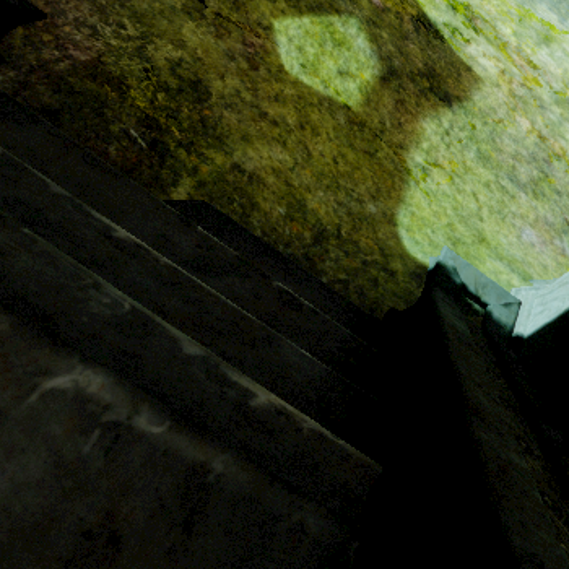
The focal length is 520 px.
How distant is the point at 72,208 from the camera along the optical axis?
1.41 meters

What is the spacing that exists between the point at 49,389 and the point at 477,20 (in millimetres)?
5156

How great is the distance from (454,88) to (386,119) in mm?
967

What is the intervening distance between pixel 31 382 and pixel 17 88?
151 cm

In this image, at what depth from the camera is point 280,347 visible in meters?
1.38

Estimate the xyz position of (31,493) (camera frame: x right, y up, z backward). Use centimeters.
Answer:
(-33, -28, -76)

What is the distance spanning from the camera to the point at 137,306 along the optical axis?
3.51 ft

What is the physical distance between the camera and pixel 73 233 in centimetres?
137

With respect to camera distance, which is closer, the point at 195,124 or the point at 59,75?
the point at 59,75

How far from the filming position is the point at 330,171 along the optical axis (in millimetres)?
2657

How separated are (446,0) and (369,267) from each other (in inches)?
136

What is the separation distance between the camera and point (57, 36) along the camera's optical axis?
2.20 meters

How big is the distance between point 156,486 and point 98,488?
8 centimetres

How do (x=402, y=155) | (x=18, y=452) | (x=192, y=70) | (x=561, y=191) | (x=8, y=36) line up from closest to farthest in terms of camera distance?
(x=18, y=452) < (x=8, y=36) < (x=192, y=70) < (x=402, y=155) < (x=561, y=191)

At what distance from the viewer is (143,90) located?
2268 millimetres

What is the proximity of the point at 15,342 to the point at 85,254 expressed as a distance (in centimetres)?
51

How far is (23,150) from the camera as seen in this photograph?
174 cm

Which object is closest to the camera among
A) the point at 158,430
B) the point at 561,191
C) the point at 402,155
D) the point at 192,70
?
the point at 158,430

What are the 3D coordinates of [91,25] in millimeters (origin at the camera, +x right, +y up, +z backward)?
(-733, 1025, -2302)

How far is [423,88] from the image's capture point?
3.51 m

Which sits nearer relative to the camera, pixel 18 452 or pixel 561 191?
pixel 18 452

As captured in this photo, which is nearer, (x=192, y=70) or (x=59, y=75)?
(x=59, y=75)

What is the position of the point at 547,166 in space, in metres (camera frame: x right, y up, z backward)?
(2.01, 0.90, -3.72)
